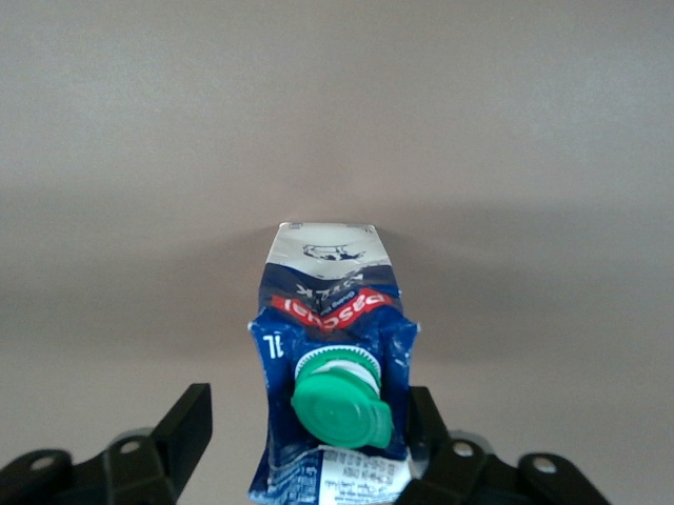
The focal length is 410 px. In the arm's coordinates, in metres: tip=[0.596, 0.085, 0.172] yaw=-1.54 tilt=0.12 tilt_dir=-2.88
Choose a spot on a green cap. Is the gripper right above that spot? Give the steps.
Green cap: pixel (339, 408)
Spot straight below the gripper: (313, 402)
Offset right in the image ≈ 0.009 m
Offset up in the image ≈ 0.016 m
Image right, in the arm's axes = (cos(yaw), sin(yaw)) = (cos(-1.54), sin(-1.54)) = (0.031, -1.000)
Image up, in the arm's axes = (-sin(yaw), cos(yaw)) = (1.000, 0.031)
Move = offset right * image right + offset up * image up = 0.009 * (0.031, -1.000) + 0.016 * (1.000, 0.031) = (0.016, -0.009) m
Goal = tip + move = (0.596, 0.085) + (0.016, -0.009) = (0.612, 0.076) m
Distance to move = sqrt(0.016^2 + (-0.009)^2) = 0.018 m
Lined up (within 0.02 m)? 0.018 < 0.02, so yes
